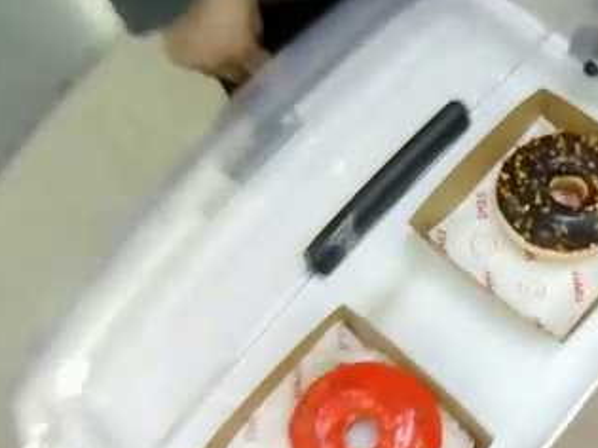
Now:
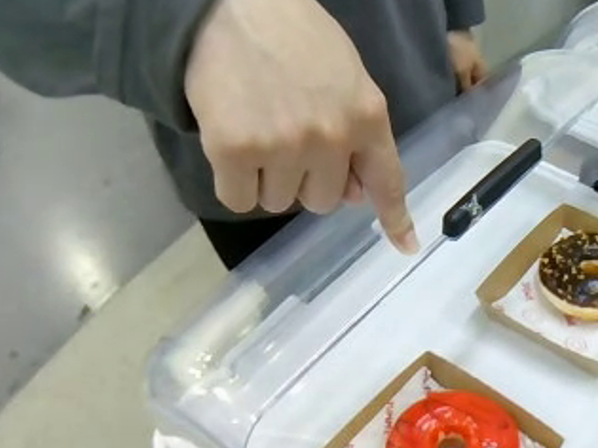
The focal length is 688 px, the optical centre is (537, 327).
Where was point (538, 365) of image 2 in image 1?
[483, 312]
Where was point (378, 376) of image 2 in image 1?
[292, 316]
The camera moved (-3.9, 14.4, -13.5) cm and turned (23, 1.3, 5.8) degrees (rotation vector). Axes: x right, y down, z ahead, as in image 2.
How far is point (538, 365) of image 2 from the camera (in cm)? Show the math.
Match in image 1: (483, 312)
Lens distortion: small
With the camera's turn undone = (483, 312) rotated by (-23, -1.3, -5.8) degrees = (476, 608)
Shift in y = 608 - 365 = 243 px
Pixels from centre = 608 - 327 = 281 px
Depth = (focal length × move down - pixels from centre × move ahead) / shift = (688 × 14.4 - 281 × (-13.5)) / 243 = (9907.2 - (-3793.5)) / 243 = 13700.7 / 243 = 56.4 cm
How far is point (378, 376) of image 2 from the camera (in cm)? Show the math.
Match in image 1: (292, 316)
Lens distortion: too large to triangulate
Depth ≈ 54.1 cm
